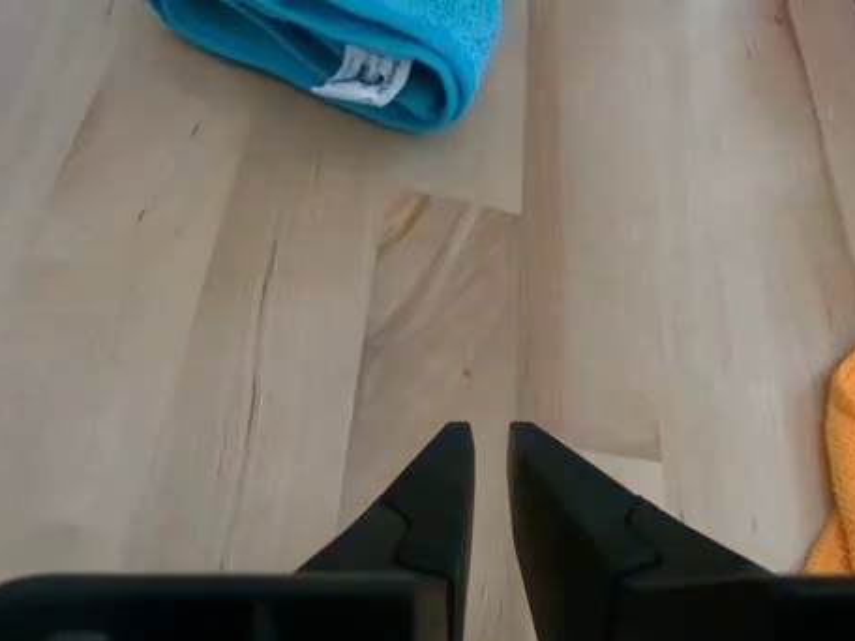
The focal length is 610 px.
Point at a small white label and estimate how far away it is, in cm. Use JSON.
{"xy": [366, 83], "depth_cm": 18.9}
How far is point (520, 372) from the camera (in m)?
0.182
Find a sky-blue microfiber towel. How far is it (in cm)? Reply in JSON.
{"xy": [389, 55], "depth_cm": 18.3}
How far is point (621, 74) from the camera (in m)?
0.251
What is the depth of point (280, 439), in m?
0.156
